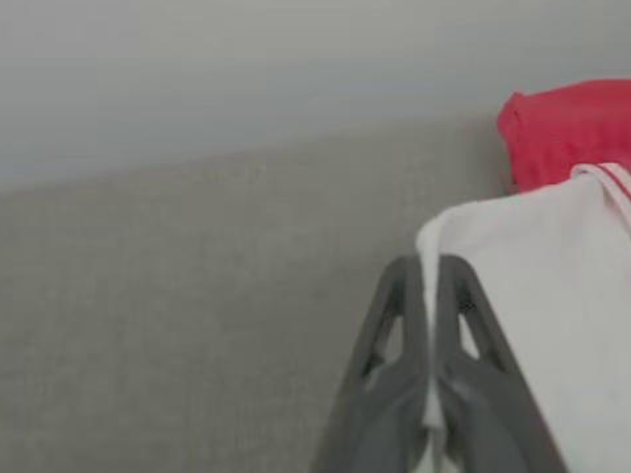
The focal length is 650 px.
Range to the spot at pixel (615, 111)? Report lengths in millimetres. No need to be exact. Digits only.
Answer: 269
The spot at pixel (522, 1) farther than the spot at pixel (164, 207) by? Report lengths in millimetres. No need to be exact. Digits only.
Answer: 92
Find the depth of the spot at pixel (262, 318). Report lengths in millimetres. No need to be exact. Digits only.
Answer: 273
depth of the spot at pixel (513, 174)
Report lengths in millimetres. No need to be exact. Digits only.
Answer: 285
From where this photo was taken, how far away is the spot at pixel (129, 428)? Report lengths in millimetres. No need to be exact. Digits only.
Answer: 255
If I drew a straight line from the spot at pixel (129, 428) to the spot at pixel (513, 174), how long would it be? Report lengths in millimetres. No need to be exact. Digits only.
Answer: 185
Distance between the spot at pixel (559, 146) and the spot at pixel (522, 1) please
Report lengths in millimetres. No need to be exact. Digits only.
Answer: 186
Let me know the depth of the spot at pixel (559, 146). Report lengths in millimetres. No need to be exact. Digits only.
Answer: 269
